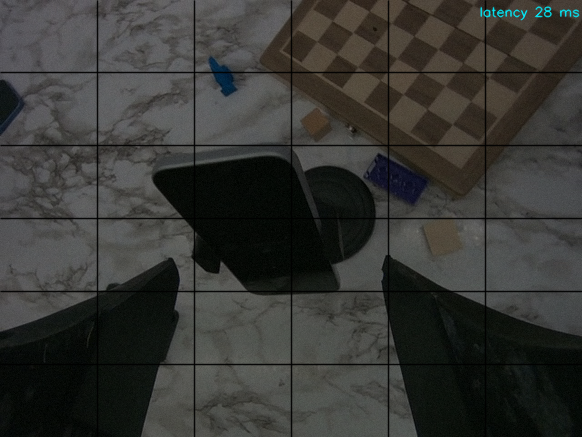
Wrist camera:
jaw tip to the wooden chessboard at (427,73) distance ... 327 mm
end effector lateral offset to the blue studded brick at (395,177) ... 120 mm to the right
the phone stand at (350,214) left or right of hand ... Right
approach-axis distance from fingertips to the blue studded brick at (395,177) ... 208 mm
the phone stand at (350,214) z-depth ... 392 mm
